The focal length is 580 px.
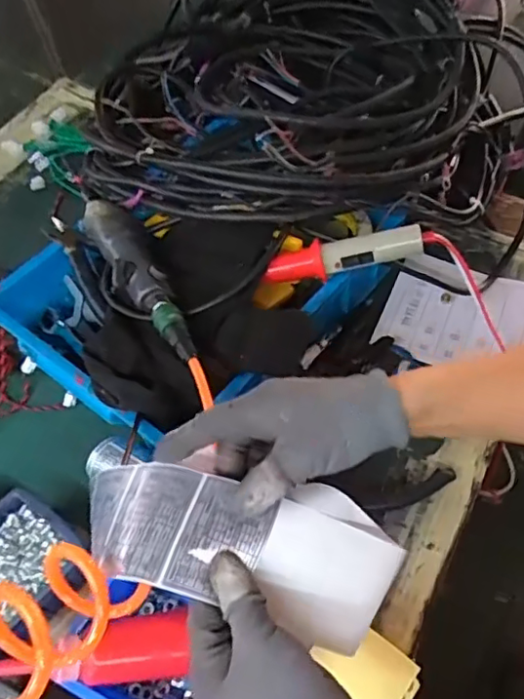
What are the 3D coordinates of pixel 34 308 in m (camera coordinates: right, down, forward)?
(-0.234, -0.041, 0.644)

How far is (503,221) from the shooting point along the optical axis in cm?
120.4

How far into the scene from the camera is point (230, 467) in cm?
39.7

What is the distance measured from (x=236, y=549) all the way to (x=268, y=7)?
29.45 inches

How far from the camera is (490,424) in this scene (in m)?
0.368

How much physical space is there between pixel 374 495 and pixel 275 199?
0.304 metres

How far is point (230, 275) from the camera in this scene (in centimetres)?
58.5

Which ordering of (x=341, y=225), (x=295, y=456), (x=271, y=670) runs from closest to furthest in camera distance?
(x=271, y=670) < (x=295, y=456) < (x=341, y=225)

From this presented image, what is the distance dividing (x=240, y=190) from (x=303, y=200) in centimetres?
6.3

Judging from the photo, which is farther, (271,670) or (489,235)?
(489,235)

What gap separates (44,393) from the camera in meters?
0.630

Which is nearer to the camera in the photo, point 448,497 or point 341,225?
point 448,497

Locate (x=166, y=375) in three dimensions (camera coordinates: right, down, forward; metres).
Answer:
(-0.082, 0.025, 0.530)

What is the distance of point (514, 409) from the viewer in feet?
1.189

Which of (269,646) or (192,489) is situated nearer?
(269,646)

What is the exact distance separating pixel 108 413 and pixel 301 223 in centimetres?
26.5

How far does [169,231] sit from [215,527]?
37.6 cm

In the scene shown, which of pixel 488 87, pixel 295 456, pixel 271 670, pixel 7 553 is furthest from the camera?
pixel 488 87

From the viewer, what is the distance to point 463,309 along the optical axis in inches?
24.84

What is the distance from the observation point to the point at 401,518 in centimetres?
52.7

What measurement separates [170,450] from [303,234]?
0.304 metres

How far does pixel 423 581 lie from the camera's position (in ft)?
1.608

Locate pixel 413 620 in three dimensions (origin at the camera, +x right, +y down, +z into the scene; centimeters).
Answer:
(13.0, 23.2, 47.1)
